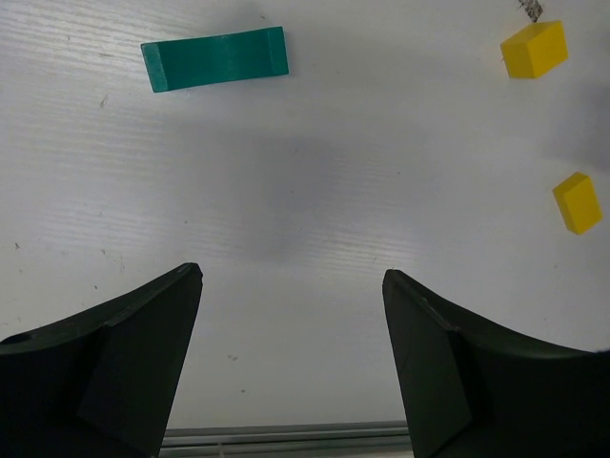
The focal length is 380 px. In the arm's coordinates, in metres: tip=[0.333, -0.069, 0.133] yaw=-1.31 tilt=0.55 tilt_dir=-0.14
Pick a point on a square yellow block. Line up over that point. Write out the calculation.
Square yellow block: at (537, 50)
Spot straight below the gripper: (257, 192)
Offset right in the image ≈ 0.179 m
Offset up in the image ≈ 0.091 m
Image right, in the arm's axes = (cos(yaw), sin(yaw)) = (cos(-1.31), sin(-1.31)) = (0.258, -0.966)
Image up, in the arm's axes = (-sin(yaw), cos(yaw)) = (0.966, 0.258)
Move = offset right · image right + offset up · image up = 0.179 · (0.258, -0.966) + 0.091 · (0.966, 0.258) = (0.134, -0.149) m
New position = tip + move = (0.333, -0.069) + (0.134, -0.149) = (0.467, -0.218) m
Distance to move = √(0.134² + (-0.149)²) = 0.200 m
Lined up to begin with (within 0.02 m)? 0.200 ≥ 0.02, so no
